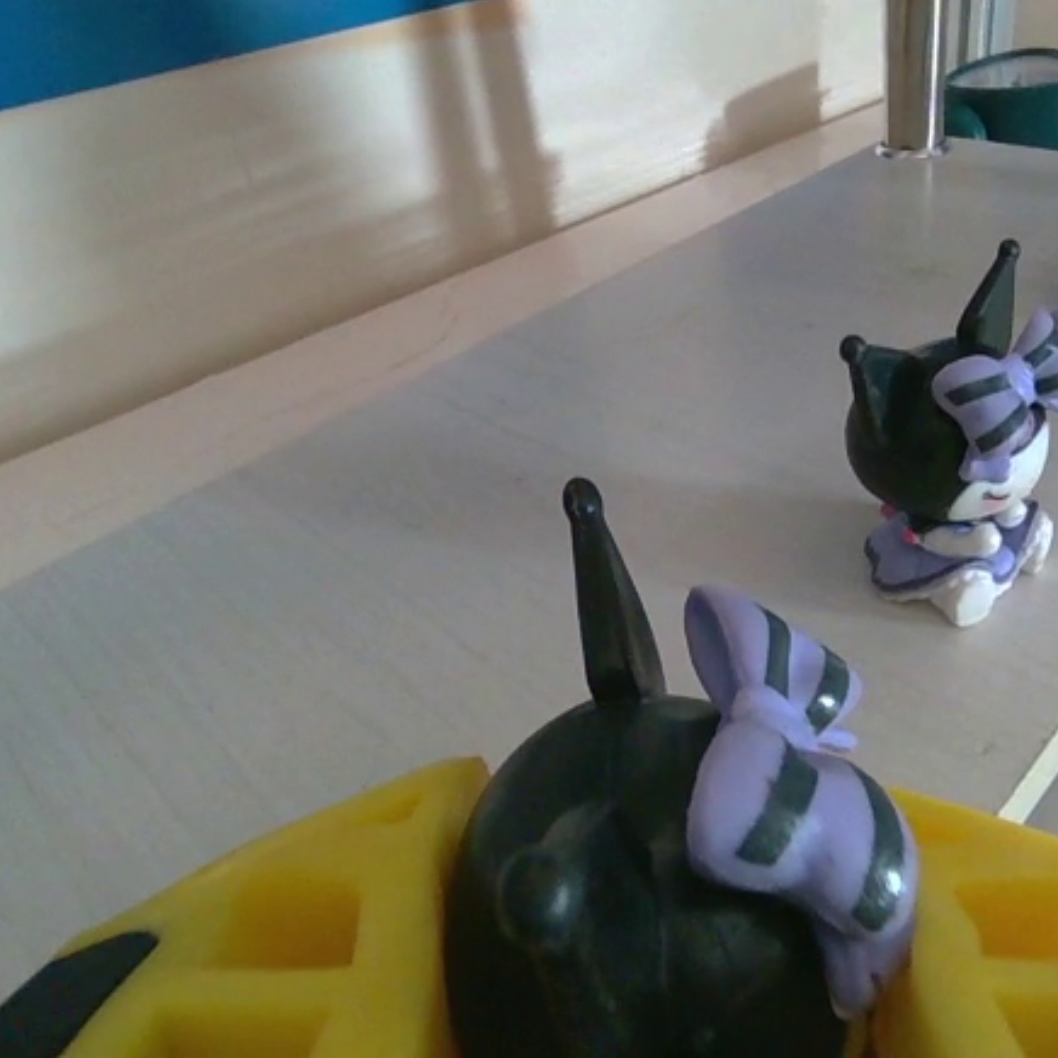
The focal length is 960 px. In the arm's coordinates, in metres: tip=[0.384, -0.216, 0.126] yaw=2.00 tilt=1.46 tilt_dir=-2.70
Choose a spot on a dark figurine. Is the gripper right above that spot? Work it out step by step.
Dark figurine: at (687, 882)
Going straight down, the gripper lands at: (679, 829)
Gap right in the picture ≈ 0.003 m
Gap up in the picture ≈ -0.023 m
Picture right, in the arm's axes = (cos(yaw), sin(yaw)) = (cos(2.00), sin(2.00)) = (-0.416, 0.909)
Picture up, in the arm's axes = (-sin(yaw), cos(yaw)) = (-0.909, -0.416)
Move = gap right × picture right + gap up × picture up = 0.003 × (-0.416, 0.909) + (-0.023) × (-0.909, -0.416) = (0.020, 0.012) m
Goal = tip + move = (0.384, -0.216) + (0.020, 0.012) = (0.404, -0.204) m
Distance to move = √(0.020² + 0.012²) = 0.023 m
Lined up (within 0.02 m)? 0.023 ≥ 0.02, so no
